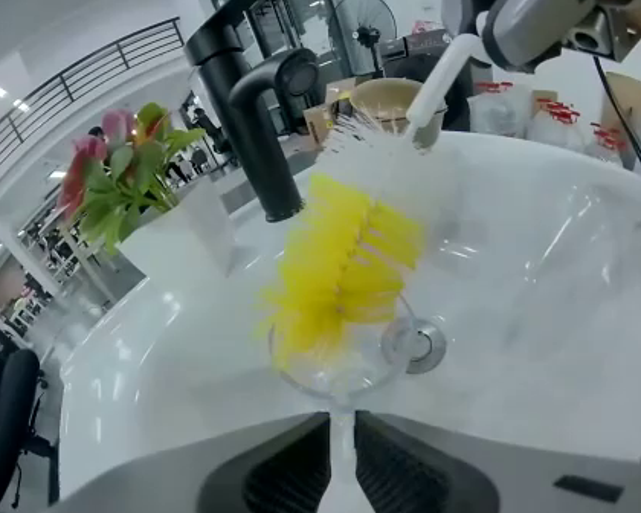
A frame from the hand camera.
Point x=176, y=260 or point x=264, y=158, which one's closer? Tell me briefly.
Point x=176, y=260, by the look of it.
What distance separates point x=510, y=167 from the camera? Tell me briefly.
Approximately 222mm.
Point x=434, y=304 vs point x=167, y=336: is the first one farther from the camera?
yes
